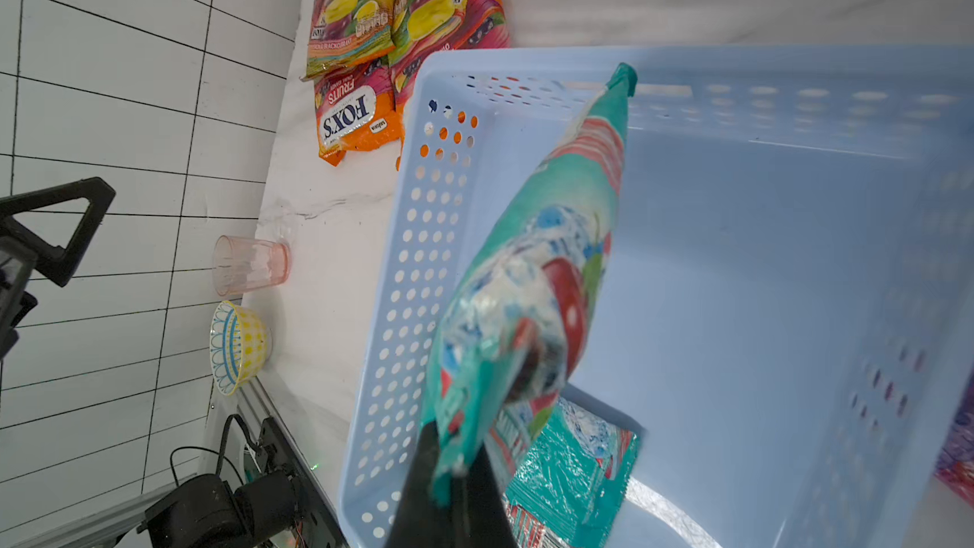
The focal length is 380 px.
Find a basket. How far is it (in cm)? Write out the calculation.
Position in the image: (809, 280)
Edge pixels: (675, 47), (675, 505)
Apparent size = 505 - 47 = 458 px
Physical size ≈ 23.1 cm
Distance = focal length · physical size / apparent size = 380 · 23.1 / 458 = 19.2 cm
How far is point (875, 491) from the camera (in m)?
0.126
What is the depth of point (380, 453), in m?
0.319
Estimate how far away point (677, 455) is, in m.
0.221
